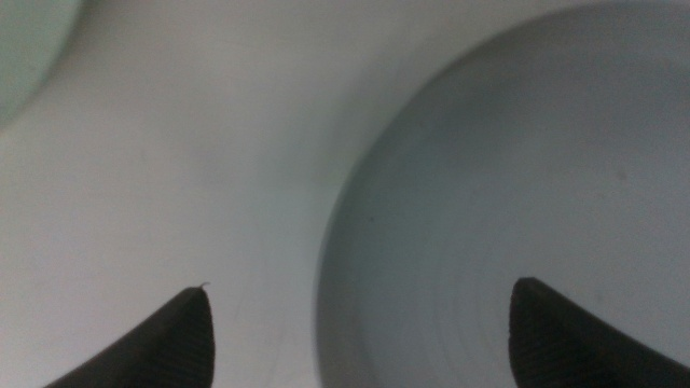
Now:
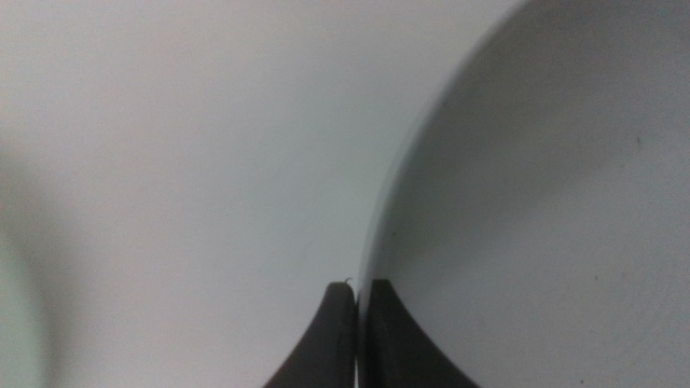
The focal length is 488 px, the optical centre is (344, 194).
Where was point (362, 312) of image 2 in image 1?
on the gripper
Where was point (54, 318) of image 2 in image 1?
out of view
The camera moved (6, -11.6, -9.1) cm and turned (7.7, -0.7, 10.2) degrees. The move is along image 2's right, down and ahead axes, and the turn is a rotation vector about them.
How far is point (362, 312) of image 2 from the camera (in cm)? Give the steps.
Match in image 1: it moves with the camera, so can't triangulate
Depth by eye ≈ 11.3 cm
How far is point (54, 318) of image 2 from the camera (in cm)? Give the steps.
Match in image 1: out of view, so can't triangulate
Depth by eye ≈ 23.8 cm
